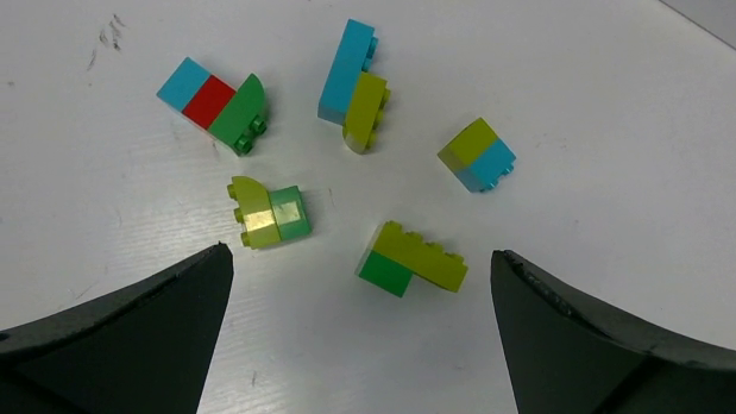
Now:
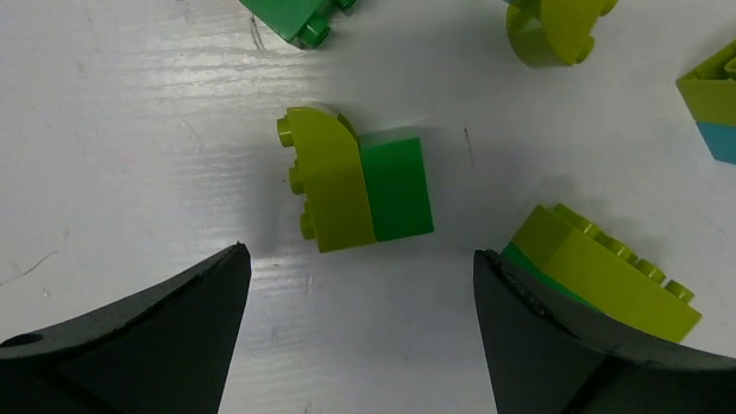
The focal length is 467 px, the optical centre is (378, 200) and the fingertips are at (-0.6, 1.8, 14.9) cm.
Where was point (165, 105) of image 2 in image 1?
[168, 192]
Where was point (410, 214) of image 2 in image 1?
[298, 225]
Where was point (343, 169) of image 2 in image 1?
[261, 207]
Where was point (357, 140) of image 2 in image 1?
[267, 192]
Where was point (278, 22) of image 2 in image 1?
[225, 138]
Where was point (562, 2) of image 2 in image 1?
[355, 119]
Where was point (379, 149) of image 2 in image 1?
[278, 193]
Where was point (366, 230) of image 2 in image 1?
[276, 236]
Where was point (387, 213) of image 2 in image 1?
[285, 226]
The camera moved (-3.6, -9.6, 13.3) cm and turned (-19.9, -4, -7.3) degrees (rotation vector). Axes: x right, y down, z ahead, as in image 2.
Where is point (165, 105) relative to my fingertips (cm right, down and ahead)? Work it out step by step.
Match in image 1: (168, 192)
Lens distortion: small
Without the rotation = (168, 192) rotated by (19.9, 4, 7.3) degrees = (205, -2)
Shift in y = -2 - 105 = -107 px
Pixels from centre = -2 - 200 = -202 px
Depth = (focal length * move down - pixels from centre * move ahead) / shift = (467 * (-9.6) - (-202) * 13.3) / (-107) = (-4483.2 - (-2686.6)) / (-107) = -1796.6 / (-107) = 16.8 cm
Right of the camera = (x - centre x) * depth / focal length = (165 - 378) * 16.8 / 467 = -7.7 cm
Down from the camera = (y - centre y) * depth / focal length = (105 - 200) * 16.8 / 467 = -3.4 cm
Offset = (right, down, depth) - fingertips = (-7.7, -3.4, 16.8) - (-0.6, 1.8, 14.9) = (-7.1, -5.2, 1.9) cm
Would the fingertips close on that exact spot? no
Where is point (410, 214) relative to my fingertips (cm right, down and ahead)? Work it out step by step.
Match in image 1: (298, 225)
Lens distortion: small
Without the rotation = (298, 225) rotated by (19.9, 4, 7.3) degrees = (337, 51)
Shift in y = 51 - 214 = -163 px
Pixels from centre = 51 - 200 = -149 px
Depth = (focal length * move down - pixels from centre * move ahead) / shift = (467 * (-9.6) - (-149) * 13.3) / (-163) = (-4483.2 - (-1981.7)) / (-163) = -2501.5 / (-163) = 15.3 cm
Right of the camera = (x - centre x) * depth / focal length = (410 - 378) * 15.3 / 467 = 1.0 cm
Down from the camera = (y - centre y) * depth / focal length = (214 - 200) * 15.3 / 467 = 0.5 cm
Offset = (right, down, depth) - fingertips = (1.0, 0.5, 15.3) - (-0.6, 1.8, 14.9) = (1.6, -1.3, 0.4) cm
Would the fingertips close on that exact spot? maybe
